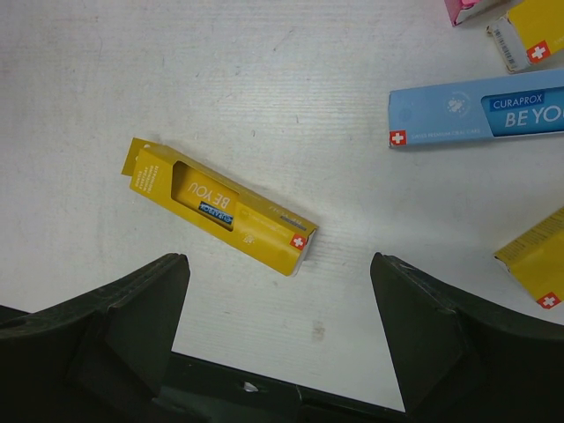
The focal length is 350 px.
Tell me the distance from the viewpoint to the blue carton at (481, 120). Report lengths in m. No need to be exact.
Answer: The blue carton at (481, 120) has a depth from the camera of 0.21 m.
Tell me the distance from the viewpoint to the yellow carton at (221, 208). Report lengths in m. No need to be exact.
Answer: The yellow carton at (221, 208) has a depth from the camera of 0.28 m.
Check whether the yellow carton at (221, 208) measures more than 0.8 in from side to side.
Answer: Yes.
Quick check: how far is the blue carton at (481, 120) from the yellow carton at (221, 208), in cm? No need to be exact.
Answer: As the crow flies, the blue carton at (481, 120) to the yellow carton at (221, 208) is 19 cm.
